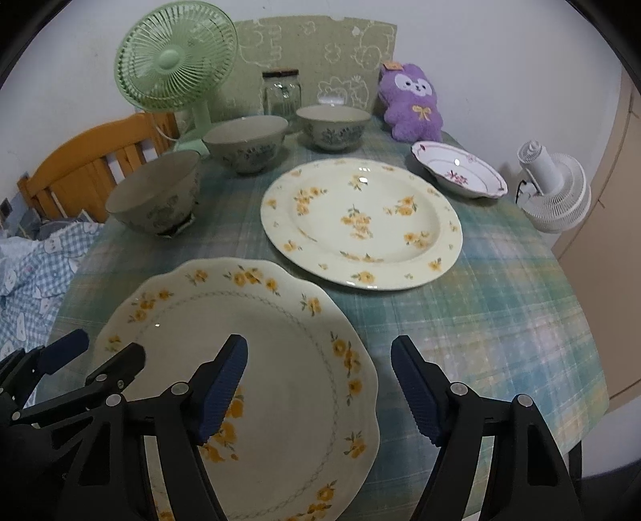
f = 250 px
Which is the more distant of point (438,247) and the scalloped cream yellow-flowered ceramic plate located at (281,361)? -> point (438,247)
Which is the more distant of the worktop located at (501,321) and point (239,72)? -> point (239,72)
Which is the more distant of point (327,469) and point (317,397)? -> point (317,397)
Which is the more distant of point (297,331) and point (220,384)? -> point (297,331)
